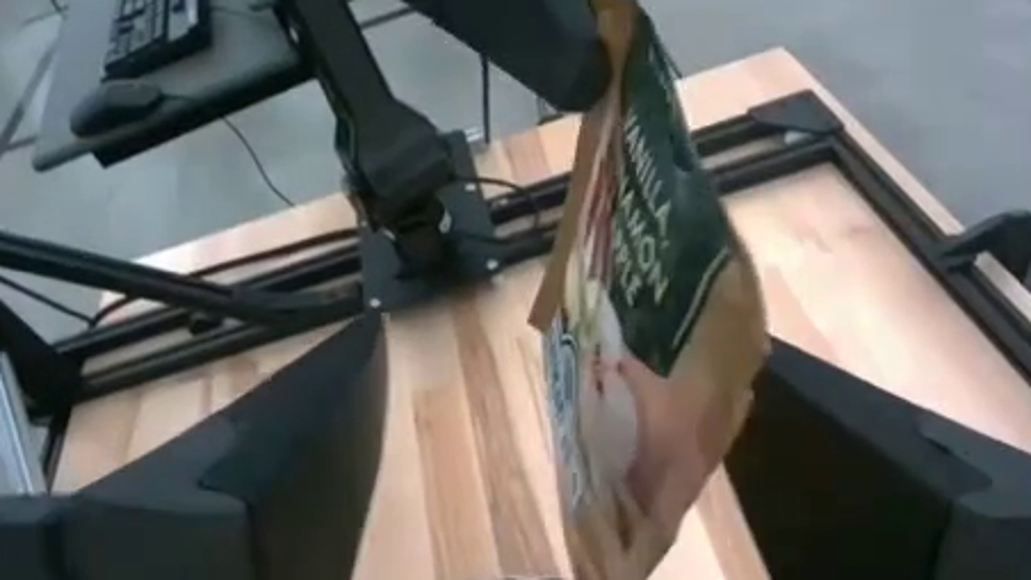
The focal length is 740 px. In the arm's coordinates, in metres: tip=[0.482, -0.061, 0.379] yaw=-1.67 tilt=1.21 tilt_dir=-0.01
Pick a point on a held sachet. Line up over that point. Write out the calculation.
Held sachet: pixel (644, 286)
Where the gripper would land: (552, 364)
Offset right in the image ≈ 0.015 m
Offset up in the image ≈ -0.007 m (measured in the arm's xy plane; from this camera angle, the point appears above the landing spot)
Image right, in the arm's axes = (cos(yaw), sin(yaw)) = (cos(-1.67), sin(-1.67)) = (-0.099, -0.995)
Image up, in the arm's axes = (-sin(yaw), cos(yaw)) = (0.995, -0.099)
Move = offset right × image right + offset up × image up = 0.015 × (-0.099, -0.995) + (-0.007) × (0.995, -0.099) = (-0.008, -0.014) m
Target = tip + move = (0.482, -0.061) + (-0.008, -0.014) = (0.474, -0.075) m
Distance to move = √((-0.008)² + (-0.014)²) = 0.016 m
Lined up before moving (within 0.02 m)? 0.016 < 0.02, so yes
